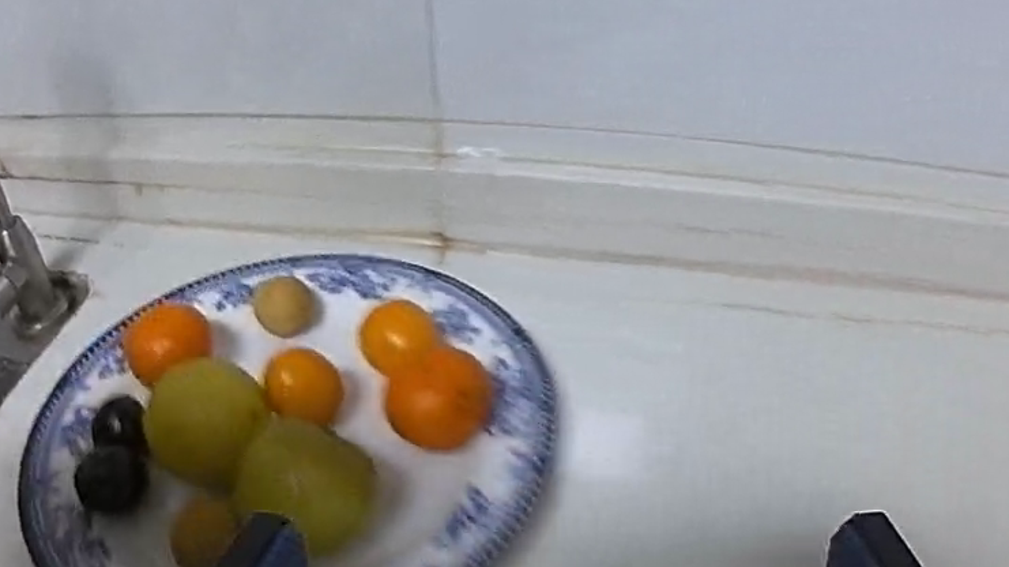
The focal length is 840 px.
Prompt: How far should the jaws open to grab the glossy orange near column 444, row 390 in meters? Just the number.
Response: 0.039

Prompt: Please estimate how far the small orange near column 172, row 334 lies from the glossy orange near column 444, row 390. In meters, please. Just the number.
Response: 0.122

